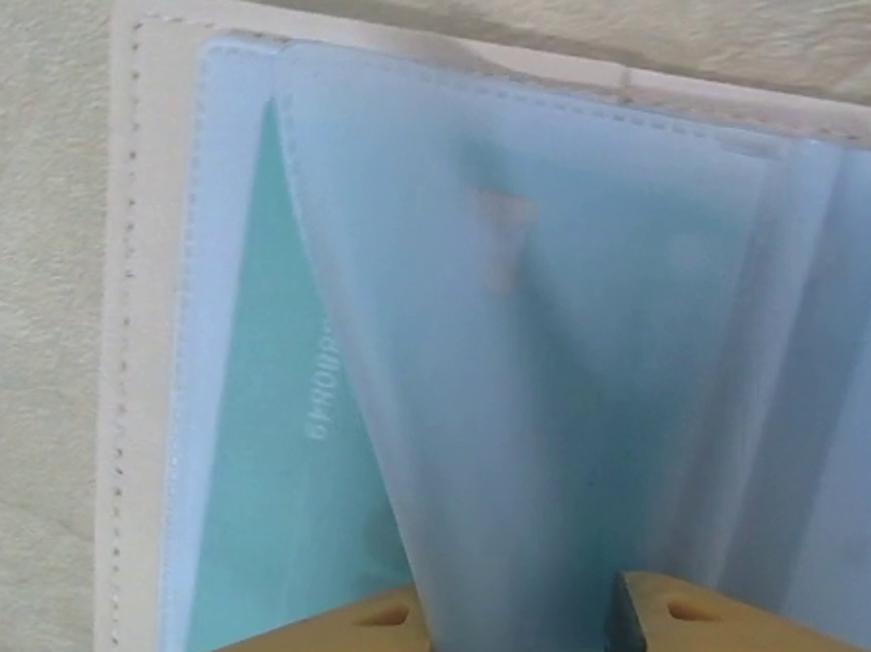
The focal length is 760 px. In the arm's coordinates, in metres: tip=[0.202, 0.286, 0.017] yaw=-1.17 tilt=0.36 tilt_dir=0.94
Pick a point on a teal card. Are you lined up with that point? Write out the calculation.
Teal card: at (260, 438)
Where the gripper would land: (541, 610)
Gap right in the image ≈ -0.038 m
Gap up in the image ≈ 0.020 m
Image right, in the arm's axes = (cos(yaw), sin(yaw)) = (cos(-1.17), sin(-1.17)) = (0.390, -0.921)
Image up, in the arm's axes = (-sin(yaw), cos(yaw)) = (0.921, 0.390)
Move = gap right × image right + gap up × image up = -0.038 × (0.390, -0.921) + 0.020 × (0.921, 0.390) = (0.004, 0.043) m
New position = tip + move = (0.202, 0.286) + (0.004, 0.043) = (0.206, 0.329) m
Distance to move = √(0.004² + 0.043²) = 0.043 m
Lined up (within 0.02 m)? 0.043 ≥ 0.02, so no
